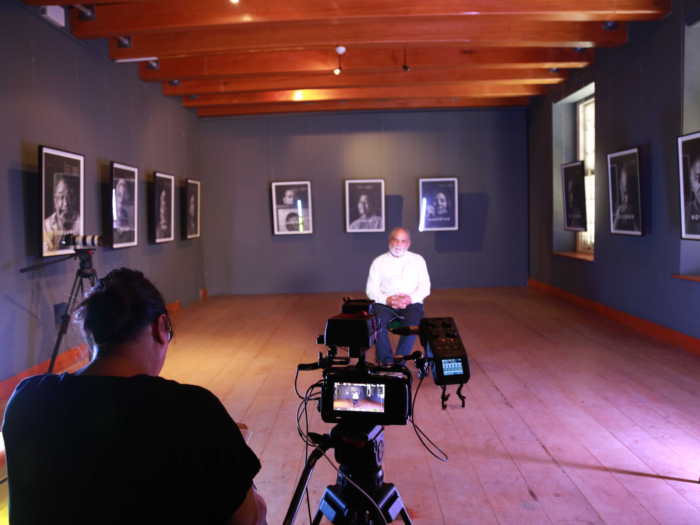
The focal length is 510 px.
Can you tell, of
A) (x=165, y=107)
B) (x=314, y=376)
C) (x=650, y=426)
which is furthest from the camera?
(x=165, y=107)

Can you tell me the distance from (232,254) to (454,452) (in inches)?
285

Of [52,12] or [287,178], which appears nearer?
[52,12]

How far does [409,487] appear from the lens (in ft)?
8.54

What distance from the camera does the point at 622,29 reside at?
579 cm

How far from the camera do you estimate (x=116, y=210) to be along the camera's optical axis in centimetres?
575

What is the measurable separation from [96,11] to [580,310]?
6.84 meters

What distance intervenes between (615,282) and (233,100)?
6.12 meters

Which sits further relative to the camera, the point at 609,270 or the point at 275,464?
the point at 609,270

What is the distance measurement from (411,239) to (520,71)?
11.3 feet

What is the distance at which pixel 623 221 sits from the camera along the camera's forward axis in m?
6.08

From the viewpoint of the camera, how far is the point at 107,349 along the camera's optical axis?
1.16 metres

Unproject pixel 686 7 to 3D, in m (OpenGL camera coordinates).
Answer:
(3.21, 2.43, -4.86)

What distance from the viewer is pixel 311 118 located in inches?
367

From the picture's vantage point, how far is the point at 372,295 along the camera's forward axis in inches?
185

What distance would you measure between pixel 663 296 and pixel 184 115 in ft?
24.5

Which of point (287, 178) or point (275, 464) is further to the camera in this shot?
point (287, 178)

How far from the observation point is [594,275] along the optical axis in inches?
275

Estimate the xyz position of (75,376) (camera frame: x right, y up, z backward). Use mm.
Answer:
(-584, -243, -1073)

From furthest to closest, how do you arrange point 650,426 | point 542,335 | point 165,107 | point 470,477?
1. point 165,107
2. point 542,335
3. point 650,426
4. point 470,477

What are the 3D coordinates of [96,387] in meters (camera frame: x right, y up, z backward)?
(-0.53, -0.26, -1.05)

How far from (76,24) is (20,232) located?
2249mm

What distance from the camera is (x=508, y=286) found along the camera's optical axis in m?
9.57
